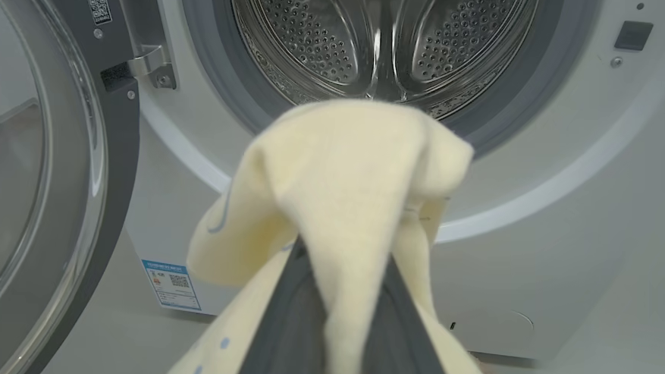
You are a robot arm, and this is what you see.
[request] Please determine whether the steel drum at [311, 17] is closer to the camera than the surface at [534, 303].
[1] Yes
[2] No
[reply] [1] Yes
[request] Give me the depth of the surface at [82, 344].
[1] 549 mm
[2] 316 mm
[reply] [1] 549 mm
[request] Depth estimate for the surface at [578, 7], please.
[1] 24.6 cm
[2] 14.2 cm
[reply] [1] 24.6 cm
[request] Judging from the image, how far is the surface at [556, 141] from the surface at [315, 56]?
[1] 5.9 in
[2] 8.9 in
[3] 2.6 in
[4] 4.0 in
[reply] [2] 8.9 in
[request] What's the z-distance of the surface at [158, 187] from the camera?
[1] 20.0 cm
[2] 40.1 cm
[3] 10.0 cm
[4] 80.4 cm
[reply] [2] 40.1 cm
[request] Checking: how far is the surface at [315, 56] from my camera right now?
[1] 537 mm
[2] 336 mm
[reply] [2] 336 mm
